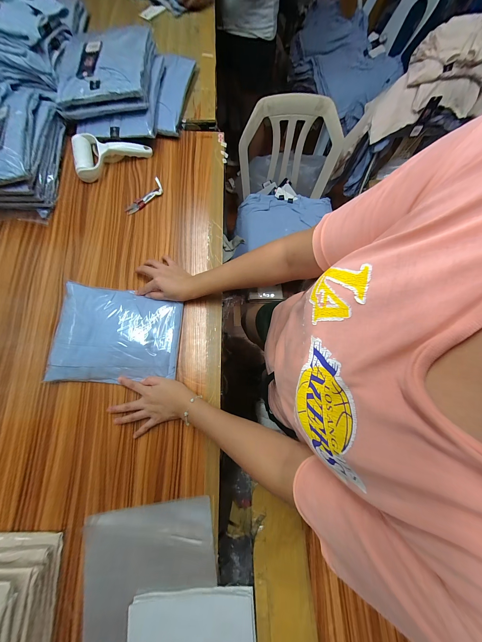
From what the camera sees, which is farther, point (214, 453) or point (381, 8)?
point (381, 8)

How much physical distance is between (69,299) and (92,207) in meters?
0.268

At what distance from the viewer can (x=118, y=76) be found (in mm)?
516

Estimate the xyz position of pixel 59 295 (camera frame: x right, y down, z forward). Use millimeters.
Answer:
(-431, -60, 521)

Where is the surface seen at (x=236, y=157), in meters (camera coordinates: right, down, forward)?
(-0.034, -1.212, 1.621)

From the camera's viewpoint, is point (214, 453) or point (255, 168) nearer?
point (214, 453)

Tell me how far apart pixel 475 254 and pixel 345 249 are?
13.0 centimetres

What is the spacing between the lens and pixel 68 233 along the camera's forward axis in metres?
0.546

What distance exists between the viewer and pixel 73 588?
0.383 meters

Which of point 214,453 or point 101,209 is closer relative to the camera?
point 214,453

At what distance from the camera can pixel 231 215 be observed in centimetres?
155.8

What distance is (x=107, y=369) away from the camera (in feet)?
1.480

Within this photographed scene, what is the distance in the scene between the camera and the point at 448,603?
121 millimetres

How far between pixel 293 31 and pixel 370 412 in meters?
2.072

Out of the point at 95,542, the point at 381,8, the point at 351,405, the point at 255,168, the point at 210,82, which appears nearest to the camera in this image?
the point at 351,405

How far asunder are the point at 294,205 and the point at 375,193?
974 mm

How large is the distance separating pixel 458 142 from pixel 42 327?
719 mm

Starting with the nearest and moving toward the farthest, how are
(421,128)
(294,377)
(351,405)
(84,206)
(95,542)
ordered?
(351,405)
(294,377)
(95,542)
(84,206)
(421,128)

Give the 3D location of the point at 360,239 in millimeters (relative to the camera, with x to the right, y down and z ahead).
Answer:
(133, -91, 244)

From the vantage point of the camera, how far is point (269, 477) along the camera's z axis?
297 mm

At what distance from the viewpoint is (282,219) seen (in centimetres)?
107.3

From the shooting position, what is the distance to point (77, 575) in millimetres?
382

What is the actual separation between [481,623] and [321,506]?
0.417ft
